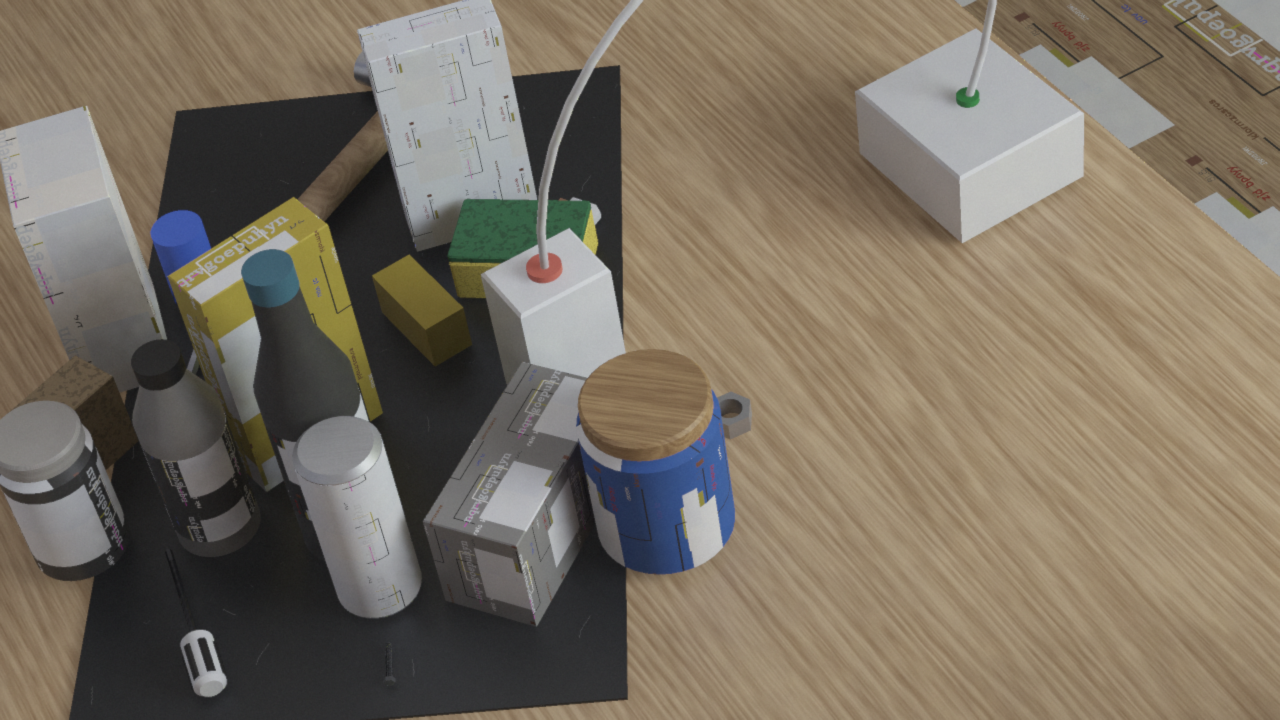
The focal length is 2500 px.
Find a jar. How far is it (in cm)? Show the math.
Pixel: (60, 492)
Opposite edges: (22, 406), (94, 575)
Span in the image = √((94 − 22)² + (575 − 406)²) = 184 px
Physical span ≈ 11.9 cm
Depth = focal length × physical span / span in the image = 2500 × 11.9 / 184 = 161.7 cm
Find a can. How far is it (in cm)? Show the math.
Pixel: (357, 516)
Opposite edges: (316, 531), (400, 503)
Span in the image = √((400 − 316)² + (531 − 503)²) = 89 px
Physical span ≈ 5.1 cm
Depth = focal length × physical span / span in the image = 2500 × 5.1 / 89 = 143.3 cm
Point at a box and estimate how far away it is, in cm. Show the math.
Pixel: (447, 113)
Opposite edges: (386, 139), (517, 106)
Span in the image = √((517 − 386)² + (139 − 106)²) = 135 px
Physical span ≈ 9.1 cm
Depth = focal length × physical span / span in the image = 2500 × 9.1 / 135 = 168.5 cm
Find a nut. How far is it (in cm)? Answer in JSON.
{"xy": [738, 407], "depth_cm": 160.7}
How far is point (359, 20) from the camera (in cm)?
194.4
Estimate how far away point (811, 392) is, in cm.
161.7
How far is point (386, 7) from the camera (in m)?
1.951
